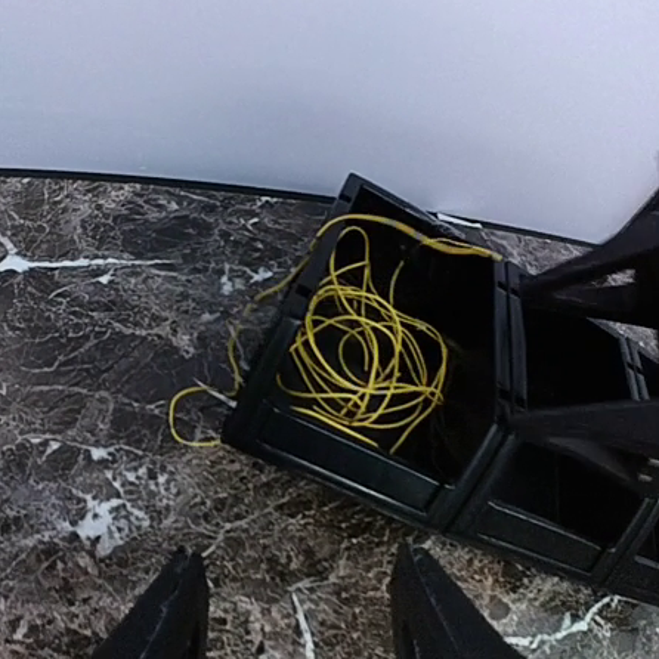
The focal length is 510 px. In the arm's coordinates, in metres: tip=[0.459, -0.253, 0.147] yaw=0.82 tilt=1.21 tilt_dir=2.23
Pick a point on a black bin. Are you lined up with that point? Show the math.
Black bin: pixel (464, 296)
Spot straight below the gripper: (182, 634)
Error right in the picture ≈ 0.159 m
Error up in the picture ≈ 0.208 m
Picture right, in the arm's axes = (cos(yaw), sin(yaw)) = (cos(0.82), sin(0.82)) = (0.682, 0.731)
Picture up, in the arm's axes = (-sin(yaw), cos(yaw)) = (-0.731, 0.682)
Move = error right * picture right + error up * picture up = 0.159 * (0.682, 0.731) + 0.208 * (-0.731, 0.682) = (-0.044, 0.258) m
Target = tip + move = (0.459, -0.253) + (-0.044, 0.258) = (0.415, 0.005) m
Distance to move = sqrt((-0.044)^2 + 0.258^2) = 0.262 m
Lined up (within 0.02 m)? 0.262 >= 0.02, so no
